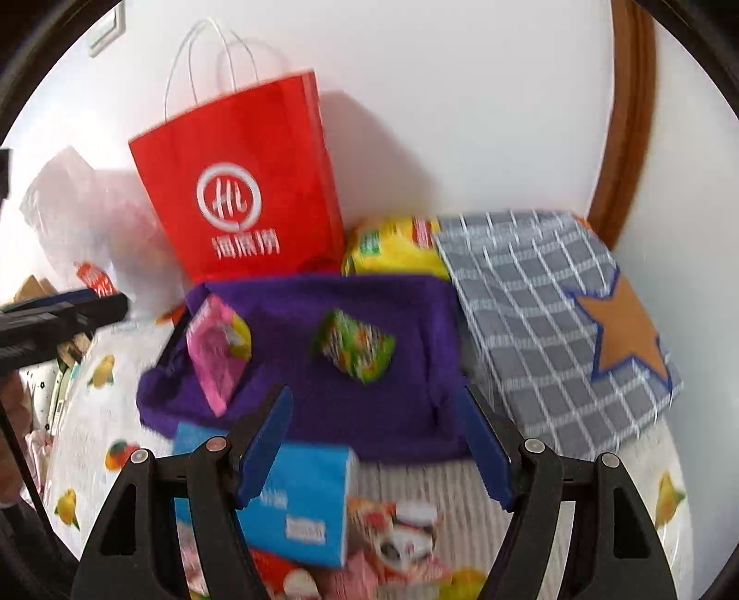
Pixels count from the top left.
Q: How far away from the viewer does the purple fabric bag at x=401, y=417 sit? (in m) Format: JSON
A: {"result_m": 0.242}
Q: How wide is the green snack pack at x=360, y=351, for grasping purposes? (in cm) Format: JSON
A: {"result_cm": 5.1}
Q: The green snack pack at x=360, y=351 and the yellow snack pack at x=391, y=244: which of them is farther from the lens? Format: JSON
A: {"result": "yellow snack pack"}
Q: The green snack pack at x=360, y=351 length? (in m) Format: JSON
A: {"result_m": 0.075}
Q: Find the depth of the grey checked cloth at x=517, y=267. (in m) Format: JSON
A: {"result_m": 0.329}
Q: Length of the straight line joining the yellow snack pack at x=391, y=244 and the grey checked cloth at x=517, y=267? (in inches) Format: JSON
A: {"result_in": 6.6}
